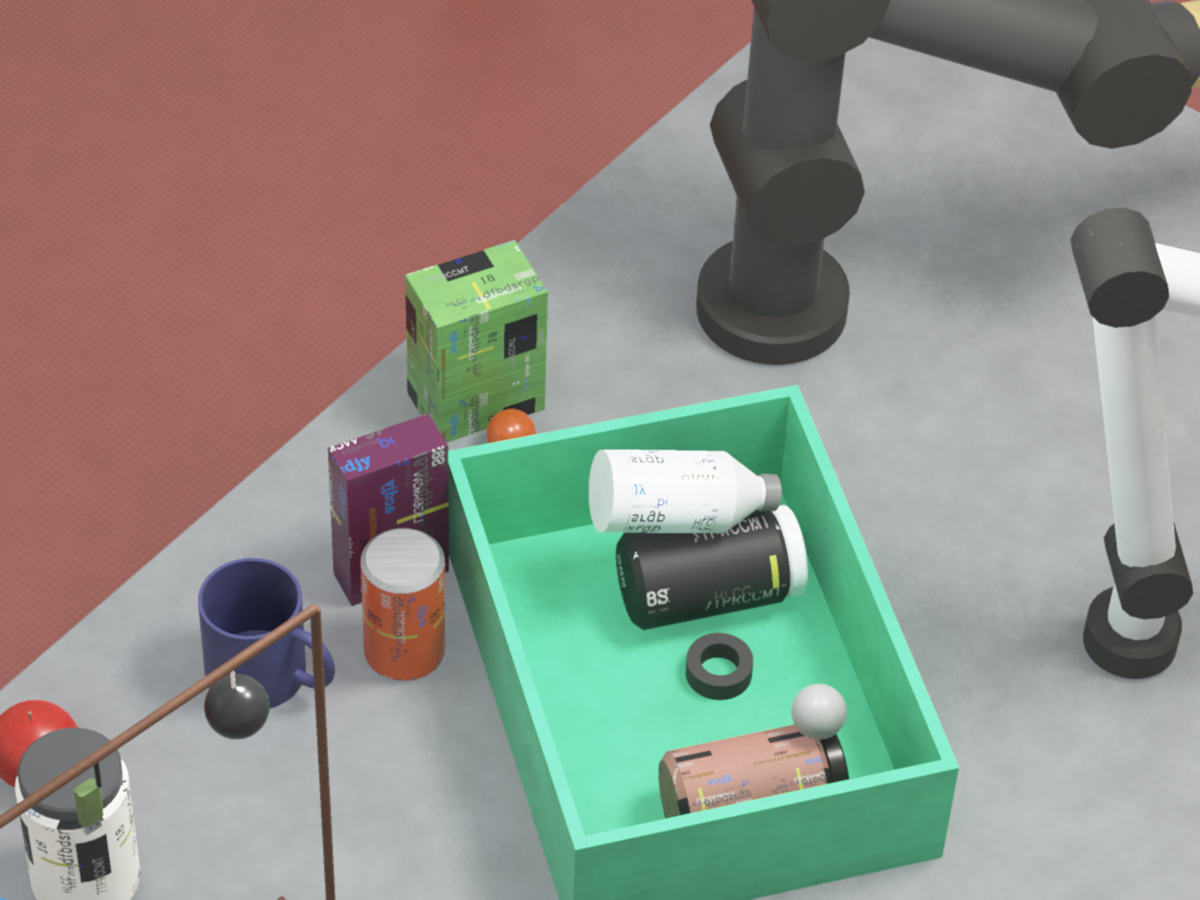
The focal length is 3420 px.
1. How far is the spot at <846, 439> away from the box located at <476, 339>? [m]
0.34
2. So how far away from us is the spot at <590, 639> in this picture? [m]
2.80
3. What's the depth to the ball located at <236, 707>? [m]
2.22
